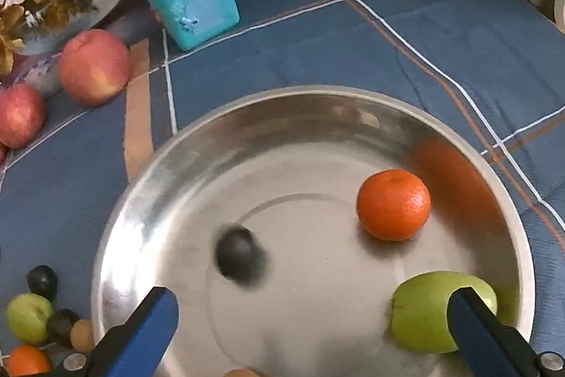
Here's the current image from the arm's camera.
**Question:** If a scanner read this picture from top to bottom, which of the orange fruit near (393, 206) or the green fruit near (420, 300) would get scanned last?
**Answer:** the green fruit

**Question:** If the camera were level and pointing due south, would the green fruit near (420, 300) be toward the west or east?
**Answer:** west

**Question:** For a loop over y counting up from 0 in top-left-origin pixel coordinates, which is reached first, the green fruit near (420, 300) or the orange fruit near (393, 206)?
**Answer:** the orange fruit

